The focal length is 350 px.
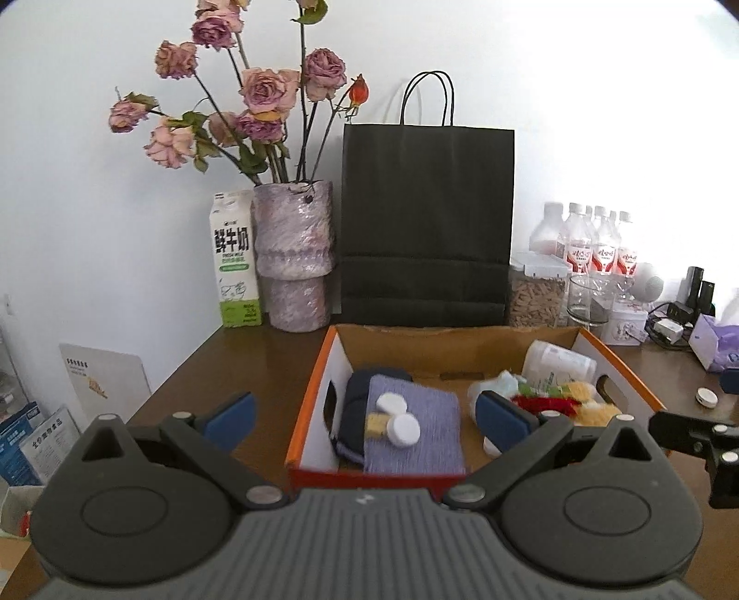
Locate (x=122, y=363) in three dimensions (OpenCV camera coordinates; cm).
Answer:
(-68.4, 15.4, 78.4)

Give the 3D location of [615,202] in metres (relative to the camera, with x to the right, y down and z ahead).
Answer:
(0.492, -0.211, 0.526)

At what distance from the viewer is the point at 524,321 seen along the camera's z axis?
52.0 centimetres

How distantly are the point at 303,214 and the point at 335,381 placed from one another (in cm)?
25.9

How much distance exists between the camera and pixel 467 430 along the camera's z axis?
326 millimetres

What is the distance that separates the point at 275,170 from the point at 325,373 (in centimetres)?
31.6

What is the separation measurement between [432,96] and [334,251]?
12.69 inches

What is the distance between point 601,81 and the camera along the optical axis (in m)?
0.44

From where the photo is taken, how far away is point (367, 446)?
0.28 meters

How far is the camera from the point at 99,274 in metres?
0.69

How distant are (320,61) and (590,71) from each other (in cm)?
51.9

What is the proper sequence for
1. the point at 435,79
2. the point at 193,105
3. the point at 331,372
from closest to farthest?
the point at 331,372
the point at 435,79
the point at 193,105

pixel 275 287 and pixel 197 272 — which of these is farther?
pixel 197 272

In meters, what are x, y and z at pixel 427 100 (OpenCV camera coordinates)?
(0.105, -0.360, 0.510)

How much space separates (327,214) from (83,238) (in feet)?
2.29

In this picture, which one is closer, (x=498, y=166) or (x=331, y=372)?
(x=331, y=372)

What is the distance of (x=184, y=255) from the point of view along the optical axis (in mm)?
654

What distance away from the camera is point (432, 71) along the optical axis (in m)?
0.46

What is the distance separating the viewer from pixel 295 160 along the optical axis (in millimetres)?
549

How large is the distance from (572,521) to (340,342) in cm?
38.0

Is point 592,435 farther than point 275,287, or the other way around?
point 275,287

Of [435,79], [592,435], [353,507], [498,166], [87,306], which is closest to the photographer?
[353,507]

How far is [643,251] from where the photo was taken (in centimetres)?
55.0
